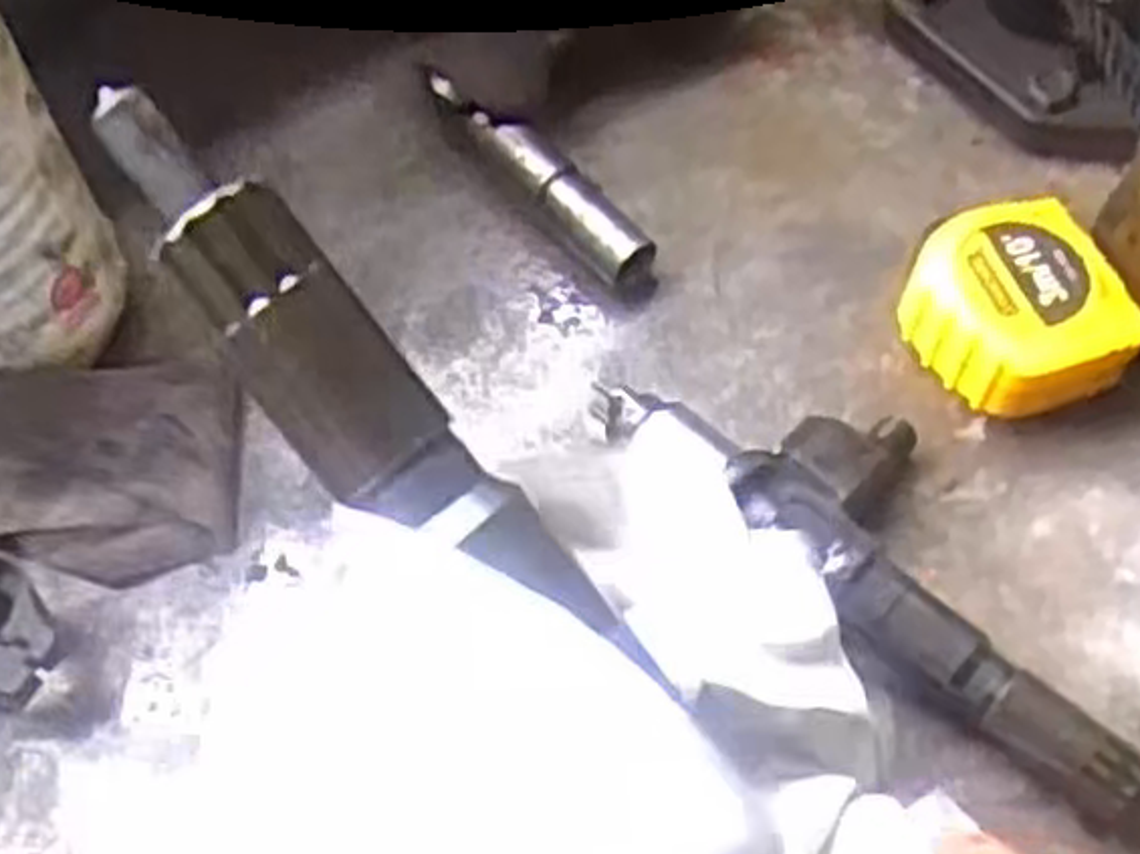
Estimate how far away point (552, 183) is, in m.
0.493
